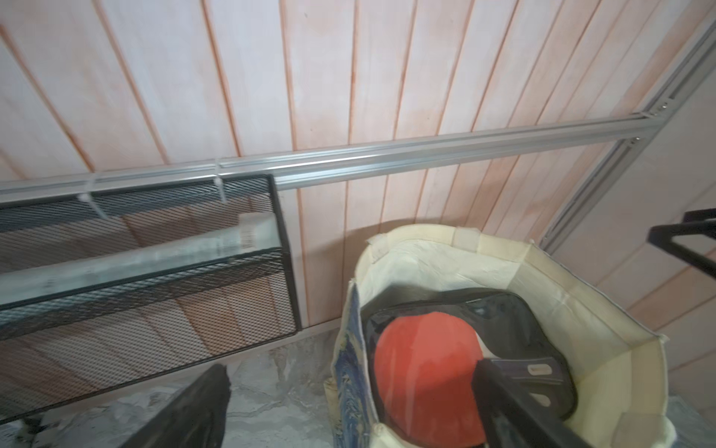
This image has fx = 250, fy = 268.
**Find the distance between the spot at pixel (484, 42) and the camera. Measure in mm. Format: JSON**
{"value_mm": 305}

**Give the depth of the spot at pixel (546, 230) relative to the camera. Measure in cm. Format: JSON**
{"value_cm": 66.7}

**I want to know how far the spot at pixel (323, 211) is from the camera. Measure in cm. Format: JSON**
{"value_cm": 38.6}

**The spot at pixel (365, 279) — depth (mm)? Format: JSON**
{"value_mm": 345}

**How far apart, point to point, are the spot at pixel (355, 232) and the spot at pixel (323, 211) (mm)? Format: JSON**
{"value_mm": 79}

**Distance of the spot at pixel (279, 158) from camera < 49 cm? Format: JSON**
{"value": true}

